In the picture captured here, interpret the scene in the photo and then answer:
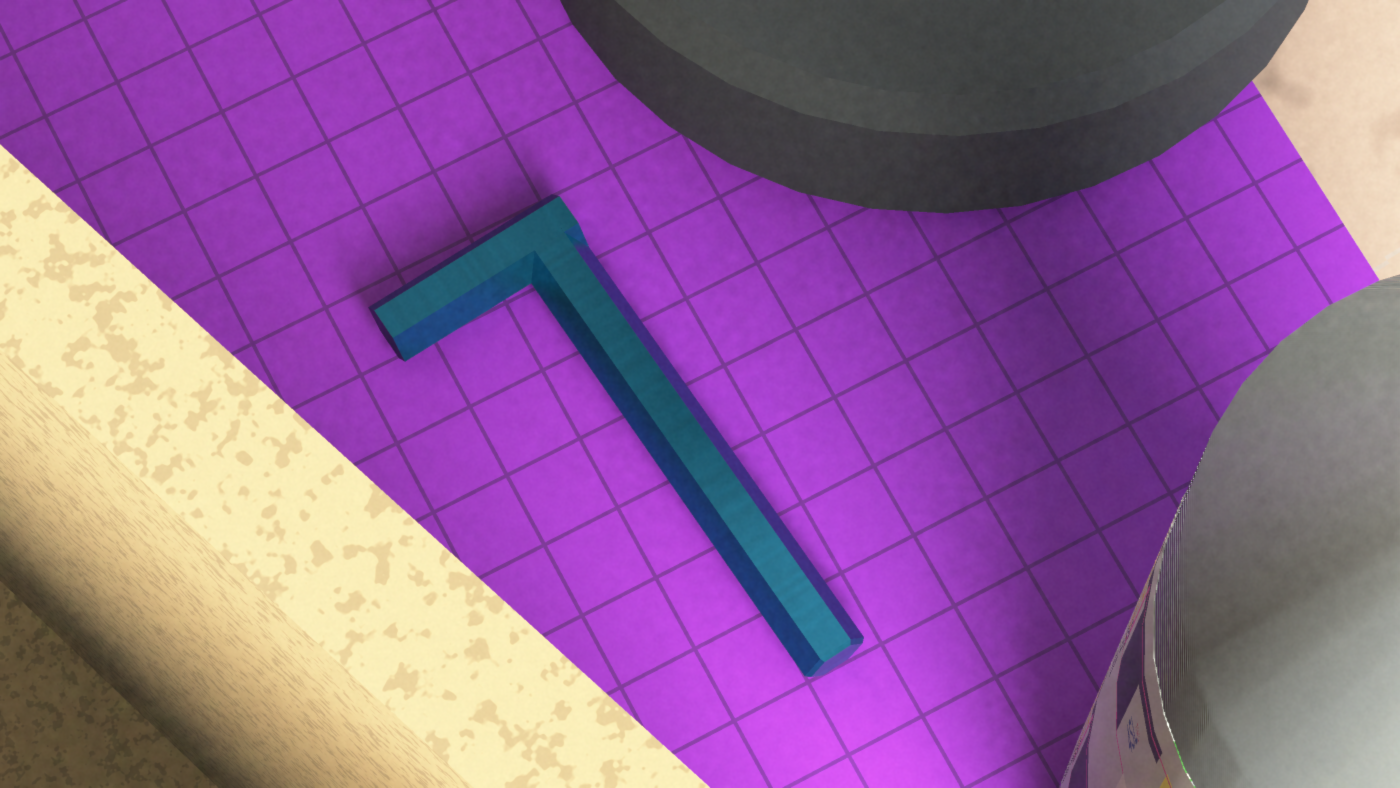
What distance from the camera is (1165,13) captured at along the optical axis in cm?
43.5

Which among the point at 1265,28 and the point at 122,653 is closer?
the point at 122,653

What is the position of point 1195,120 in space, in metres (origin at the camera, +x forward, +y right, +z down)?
(0.459, 0.068, -0.037)

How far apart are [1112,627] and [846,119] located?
0.076m

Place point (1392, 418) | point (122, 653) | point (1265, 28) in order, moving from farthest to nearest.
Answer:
point (1265, 28), point (122, 653), point (1392, 418)

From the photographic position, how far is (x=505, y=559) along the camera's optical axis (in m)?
0.449

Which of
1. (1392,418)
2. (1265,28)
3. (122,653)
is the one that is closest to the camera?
(1392,418)

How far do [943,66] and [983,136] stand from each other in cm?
1.1

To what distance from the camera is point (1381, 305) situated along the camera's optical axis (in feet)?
0.979

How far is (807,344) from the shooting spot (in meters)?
0.458

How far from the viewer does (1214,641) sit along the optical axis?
0.295m

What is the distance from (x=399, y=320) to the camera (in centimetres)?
45.1

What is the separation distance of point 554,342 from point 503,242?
1.6cm

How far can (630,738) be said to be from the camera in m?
0.217

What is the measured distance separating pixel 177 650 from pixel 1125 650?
0.100 metres

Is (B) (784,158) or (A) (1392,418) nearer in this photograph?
(A) (1392,418)

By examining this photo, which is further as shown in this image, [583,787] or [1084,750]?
[1084,750]

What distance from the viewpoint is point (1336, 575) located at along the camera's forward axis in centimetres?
27.9

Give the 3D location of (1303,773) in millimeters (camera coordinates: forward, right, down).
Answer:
(289, 52, 33)

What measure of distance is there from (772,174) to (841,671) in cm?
6.9

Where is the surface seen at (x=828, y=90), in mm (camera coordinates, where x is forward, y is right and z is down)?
(434, 17, -39)

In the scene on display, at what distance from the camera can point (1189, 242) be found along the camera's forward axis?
463mm

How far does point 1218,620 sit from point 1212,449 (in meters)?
0.017
